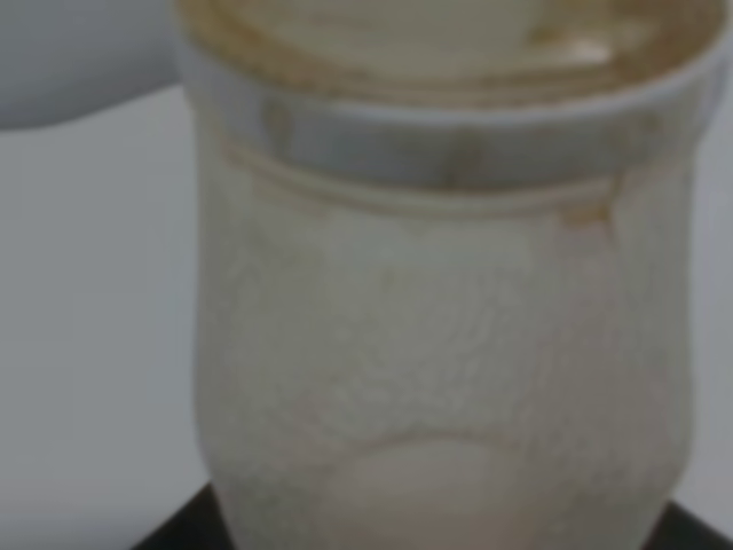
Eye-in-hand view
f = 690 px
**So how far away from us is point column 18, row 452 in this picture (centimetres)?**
approx. 18.9 cm

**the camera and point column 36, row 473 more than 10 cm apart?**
yes

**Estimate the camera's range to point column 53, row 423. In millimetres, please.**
approx. 195 mm

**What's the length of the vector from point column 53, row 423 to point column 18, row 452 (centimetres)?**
approx. 1.1 cm

